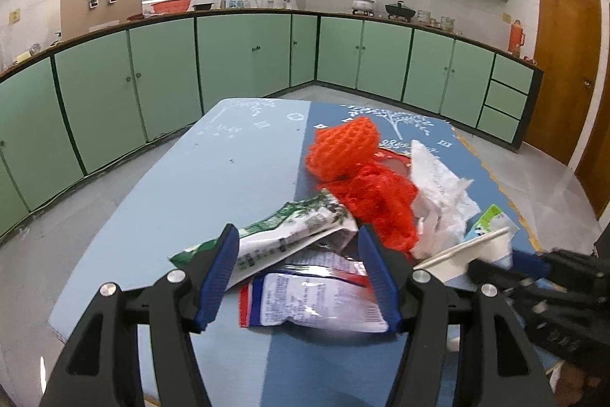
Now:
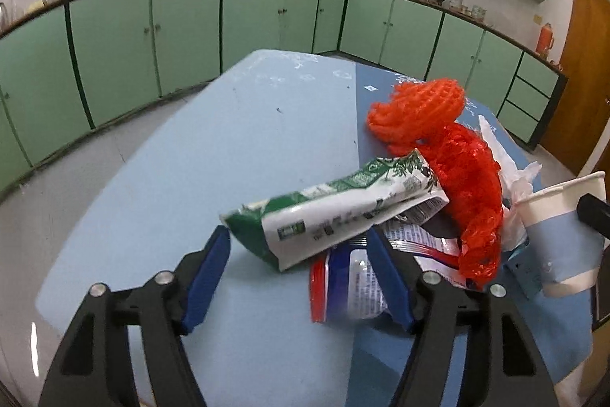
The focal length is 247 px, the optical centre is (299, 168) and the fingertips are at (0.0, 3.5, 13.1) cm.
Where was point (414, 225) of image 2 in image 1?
[328, 252]
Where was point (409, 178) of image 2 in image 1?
[312, 216]
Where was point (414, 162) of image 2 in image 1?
[322, 201]
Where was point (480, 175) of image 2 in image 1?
[386, 204]
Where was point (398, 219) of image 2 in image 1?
[316, 248]
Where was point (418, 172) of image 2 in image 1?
[323, 210]
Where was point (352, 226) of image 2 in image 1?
[270, 258]
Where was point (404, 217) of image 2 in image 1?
[325, 245]
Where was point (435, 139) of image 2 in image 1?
[352, 174]
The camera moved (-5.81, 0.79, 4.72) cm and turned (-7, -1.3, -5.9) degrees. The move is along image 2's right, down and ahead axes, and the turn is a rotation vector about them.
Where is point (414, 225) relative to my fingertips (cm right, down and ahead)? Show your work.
Match in image 1: (328, 252)
Lens distortion: too large to triangulate
Depth ≈ 15.3 cm
Right of the camera ≈ 7.9 cm
Down from the camera ≈ 3.9 cm
Offset = (right, down, depth) - fingertips = (7.9, 3.9, 15.3) - (0.0, 3.5, 13.1) = (7.9, 0.4, 2.2) cm
Is that point where the fingertips would close? no
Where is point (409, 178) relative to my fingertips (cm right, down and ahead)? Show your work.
Match in image 1: (312, 216)
Lens distortion: too large to triangulate
Depth ≈ 15.0 cm
Right of the camera ≈ 7.2 cm
Down from the camera ≈ 0.6 cm
Offset = (right, down, depth) - fingertips = (7.2, 0.6, 15.0) - (0.0, 3.5, 13.1) = (7.2, -2.9, 1.9) cm
Is that point where the fingertips would close? no
